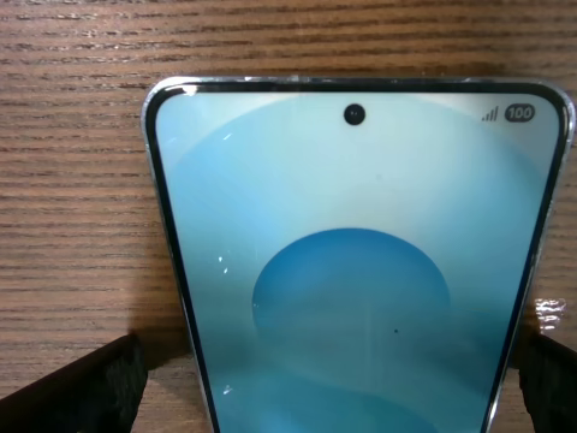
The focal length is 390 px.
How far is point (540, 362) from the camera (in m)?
0.088
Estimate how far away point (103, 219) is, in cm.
8.1
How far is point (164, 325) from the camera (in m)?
0.093
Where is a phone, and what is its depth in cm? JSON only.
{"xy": [356, 190], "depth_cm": 7.0}
